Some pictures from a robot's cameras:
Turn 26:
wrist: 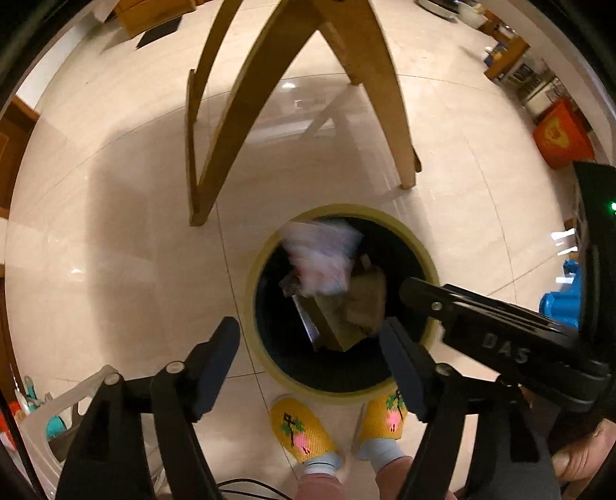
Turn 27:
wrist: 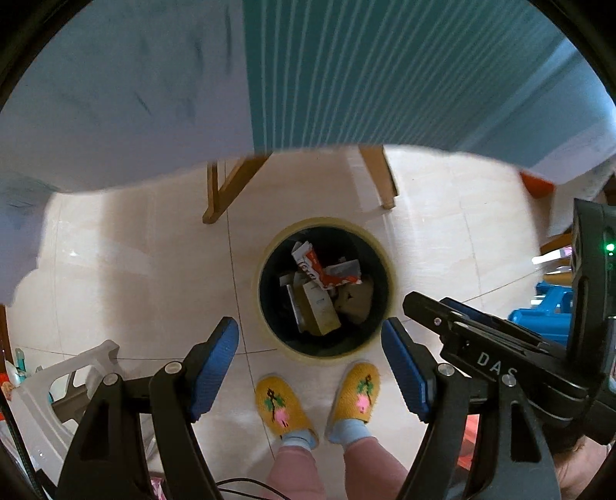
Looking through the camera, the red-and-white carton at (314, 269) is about 44.9cm away.
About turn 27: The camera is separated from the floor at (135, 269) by 56.8cm.
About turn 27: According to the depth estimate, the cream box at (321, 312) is 47.1cm from the camera.
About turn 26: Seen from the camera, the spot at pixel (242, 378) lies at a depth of 47.7cm.
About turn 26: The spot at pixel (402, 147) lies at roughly 30.7cm from the camera.
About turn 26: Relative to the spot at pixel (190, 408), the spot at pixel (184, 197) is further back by 46.0cm.
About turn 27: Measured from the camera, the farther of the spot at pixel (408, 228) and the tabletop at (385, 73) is the spot at pixel (408, 228).
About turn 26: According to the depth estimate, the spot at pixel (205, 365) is 8.0cm from the camera.
